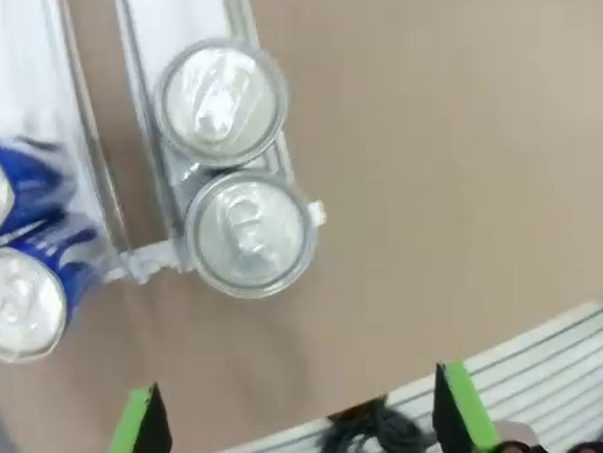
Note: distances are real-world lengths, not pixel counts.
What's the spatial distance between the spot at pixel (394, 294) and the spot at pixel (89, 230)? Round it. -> about 23 cm
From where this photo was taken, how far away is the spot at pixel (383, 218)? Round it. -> about 37 cm
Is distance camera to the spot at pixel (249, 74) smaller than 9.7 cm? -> no
